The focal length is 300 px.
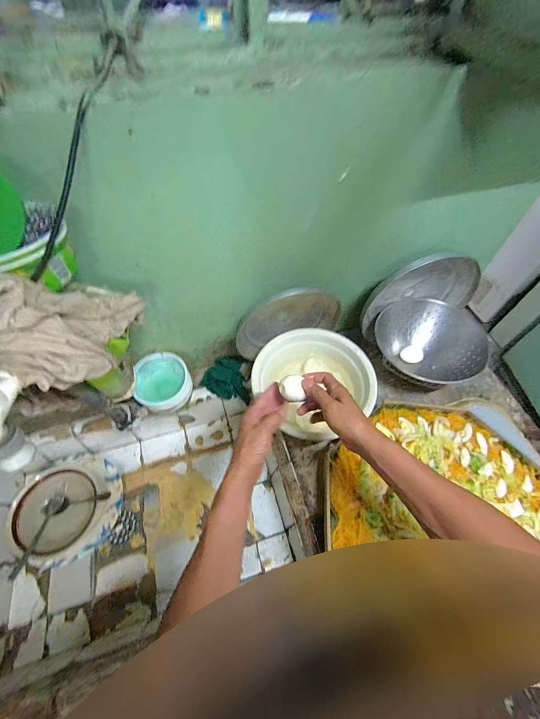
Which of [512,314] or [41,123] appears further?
[512,314]

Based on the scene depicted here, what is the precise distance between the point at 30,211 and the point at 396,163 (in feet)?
1.68

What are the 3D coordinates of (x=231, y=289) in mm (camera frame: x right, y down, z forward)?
(-71, -130, 566)

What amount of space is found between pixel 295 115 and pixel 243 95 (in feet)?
0.22

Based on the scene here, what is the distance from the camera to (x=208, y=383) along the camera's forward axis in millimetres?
714

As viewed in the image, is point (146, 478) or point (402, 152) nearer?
point (402, 152)

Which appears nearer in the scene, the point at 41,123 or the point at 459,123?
the point at 41,123

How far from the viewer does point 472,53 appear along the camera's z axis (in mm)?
339

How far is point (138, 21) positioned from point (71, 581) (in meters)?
0.88

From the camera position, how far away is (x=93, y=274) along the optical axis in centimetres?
45.4

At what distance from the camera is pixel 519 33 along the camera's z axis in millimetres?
296

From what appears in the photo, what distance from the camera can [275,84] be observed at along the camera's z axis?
344 millimetres

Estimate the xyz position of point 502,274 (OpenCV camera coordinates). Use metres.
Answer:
(1.105, -0.405, 1.434)

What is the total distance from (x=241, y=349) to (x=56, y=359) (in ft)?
1.22

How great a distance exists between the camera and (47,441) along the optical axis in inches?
25.70

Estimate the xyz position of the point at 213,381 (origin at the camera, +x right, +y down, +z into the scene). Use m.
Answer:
(-0.133, 0.052, 0.709)

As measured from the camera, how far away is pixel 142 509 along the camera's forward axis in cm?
67.5

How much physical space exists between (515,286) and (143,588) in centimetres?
183.0

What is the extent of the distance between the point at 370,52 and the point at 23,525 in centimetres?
96.8

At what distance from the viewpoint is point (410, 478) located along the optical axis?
38.7 cm

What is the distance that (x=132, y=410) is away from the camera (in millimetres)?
573

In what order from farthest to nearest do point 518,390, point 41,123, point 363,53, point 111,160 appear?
point 518,390
point 363,53
point 111,160
point 41,123

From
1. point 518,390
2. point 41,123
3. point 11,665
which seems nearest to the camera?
point 41,123
